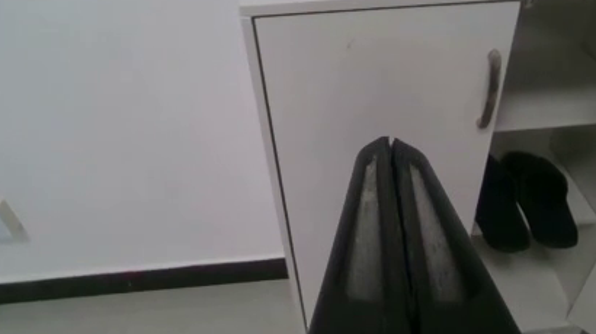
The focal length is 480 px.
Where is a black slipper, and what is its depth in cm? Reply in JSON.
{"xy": [542, 186], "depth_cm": 76.7}
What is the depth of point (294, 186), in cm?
52.0
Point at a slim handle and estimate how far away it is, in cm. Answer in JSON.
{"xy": [484, 119], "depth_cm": 48.8}
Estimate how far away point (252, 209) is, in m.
0.923
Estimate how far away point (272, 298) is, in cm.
102.8
